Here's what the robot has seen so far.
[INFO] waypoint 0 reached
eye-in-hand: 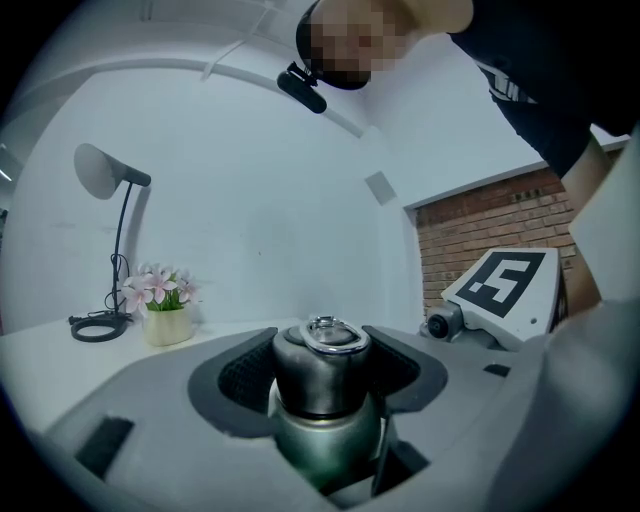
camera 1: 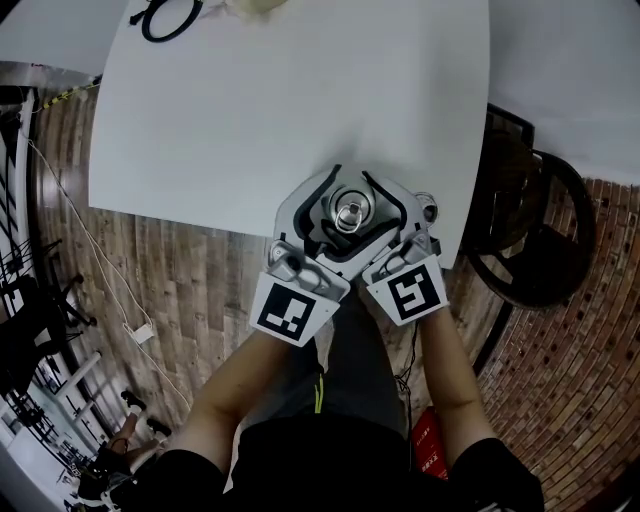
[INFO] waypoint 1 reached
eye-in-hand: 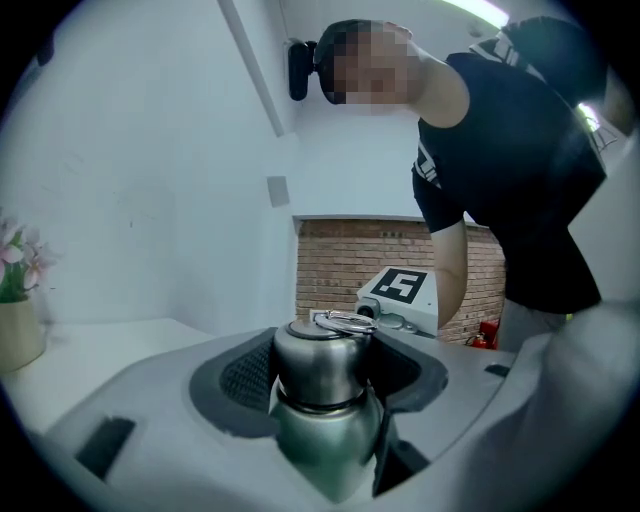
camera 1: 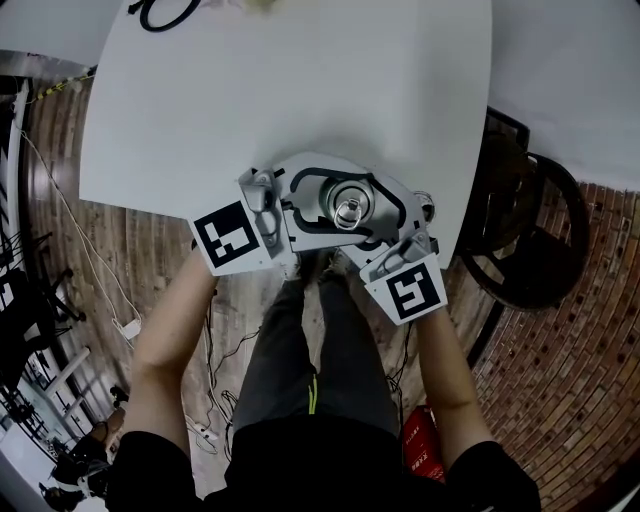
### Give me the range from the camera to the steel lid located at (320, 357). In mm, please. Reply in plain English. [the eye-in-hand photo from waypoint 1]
About 64 mm from the camera.

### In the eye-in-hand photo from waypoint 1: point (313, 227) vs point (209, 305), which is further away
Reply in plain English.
It's point (313, 227).

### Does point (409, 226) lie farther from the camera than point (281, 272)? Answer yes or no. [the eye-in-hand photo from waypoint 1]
yes

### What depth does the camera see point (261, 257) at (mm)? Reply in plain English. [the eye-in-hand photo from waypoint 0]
I'd say 553 mm.

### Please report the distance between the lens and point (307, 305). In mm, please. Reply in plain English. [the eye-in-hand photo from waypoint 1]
1193 mm or so.

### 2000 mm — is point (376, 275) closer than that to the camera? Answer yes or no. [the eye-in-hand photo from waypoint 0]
yes

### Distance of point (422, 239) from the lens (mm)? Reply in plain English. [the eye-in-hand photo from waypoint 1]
That's 1182 mm.

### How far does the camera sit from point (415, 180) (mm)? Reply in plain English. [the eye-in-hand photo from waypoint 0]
Approximately 879 mm.

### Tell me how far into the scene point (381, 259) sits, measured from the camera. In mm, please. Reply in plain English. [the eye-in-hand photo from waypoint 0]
I'd estimate 987 mm.

